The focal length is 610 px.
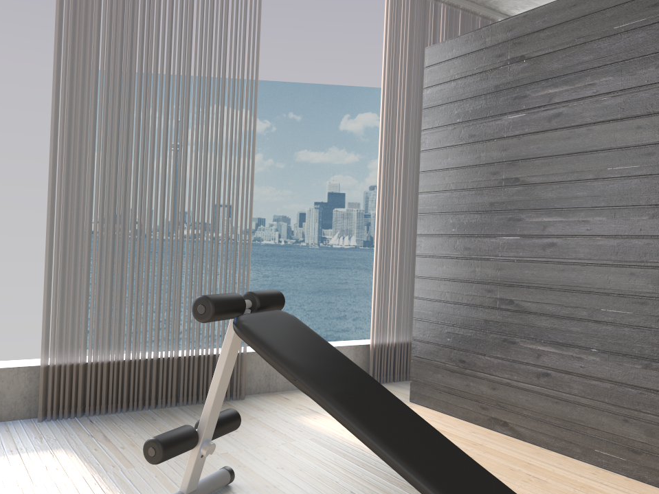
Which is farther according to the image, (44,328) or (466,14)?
(466,14)

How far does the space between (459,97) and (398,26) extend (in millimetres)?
1034

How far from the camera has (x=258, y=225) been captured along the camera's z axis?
107 feet

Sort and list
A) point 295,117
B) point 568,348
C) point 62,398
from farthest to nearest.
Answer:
point 295,117 > point 62,398 > point 568,348

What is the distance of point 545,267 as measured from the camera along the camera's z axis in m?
2.92

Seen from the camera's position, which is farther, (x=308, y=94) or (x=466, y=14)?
(x=308, y=94)

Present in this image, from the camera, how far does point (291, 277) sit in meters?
32.8

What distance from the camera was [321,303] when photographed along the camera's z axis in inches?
1295

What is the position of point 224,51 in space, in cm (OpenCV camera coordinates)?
(-59, -110, 345)

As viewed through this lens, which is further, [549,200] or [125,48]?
[125,48]

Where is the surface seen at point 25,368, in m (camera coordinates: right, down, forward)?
(-1.49, 0.60, 2.99)

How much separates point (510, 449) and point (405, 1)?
303 cm

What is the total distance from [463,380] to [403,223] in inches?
51.2

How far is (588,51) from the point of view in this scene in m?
2.78

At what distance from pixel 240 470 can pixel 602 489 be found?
143 cm

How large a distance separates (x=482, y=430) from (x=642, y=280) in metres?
1.14

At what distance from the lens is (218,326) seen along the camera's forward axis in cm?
347

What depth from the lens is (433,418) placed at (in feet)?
10.9

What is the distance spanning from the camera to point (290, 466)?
98.7 inches

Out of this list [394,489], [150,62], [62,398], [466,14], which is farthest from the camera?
[466,14]

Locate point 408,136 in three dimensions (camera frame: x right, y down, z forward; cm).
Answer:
(55, -77, 423)

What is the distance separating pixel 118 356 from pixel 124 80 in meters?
1.43

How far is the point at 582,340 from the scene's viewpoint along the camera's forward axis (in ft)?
8.99
